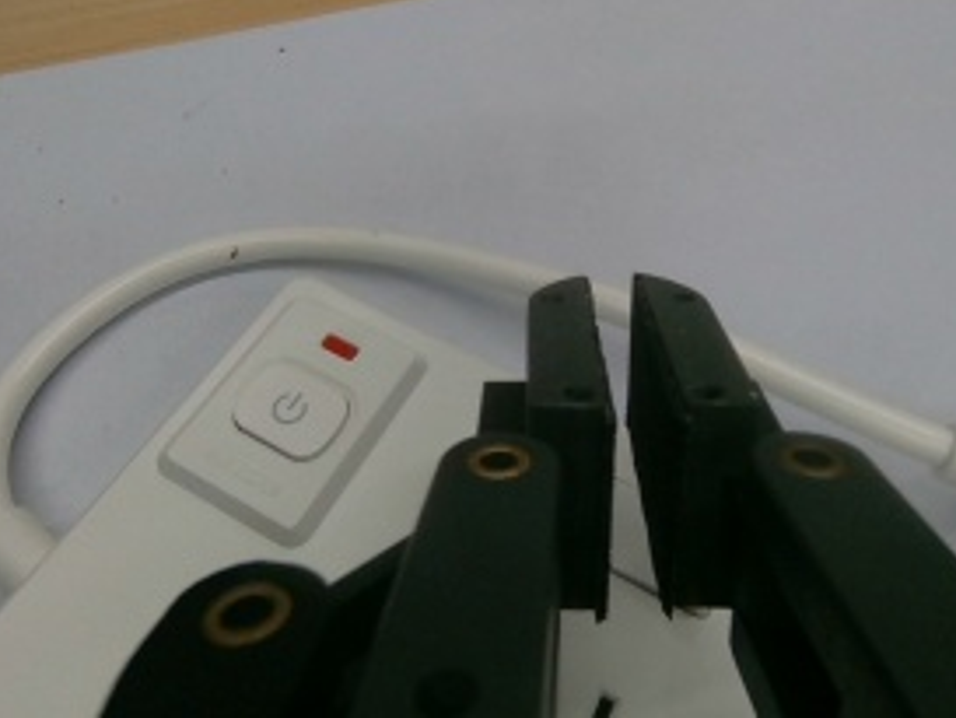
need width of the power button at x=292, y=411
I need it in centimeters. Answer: 1.7
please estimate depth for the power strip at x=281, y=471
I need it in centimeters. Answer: 12.1
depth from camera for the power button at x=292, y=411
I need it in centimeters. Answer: 12.6
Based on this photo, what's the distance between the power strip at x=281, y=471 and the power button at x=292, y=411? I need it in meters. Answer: 0.010
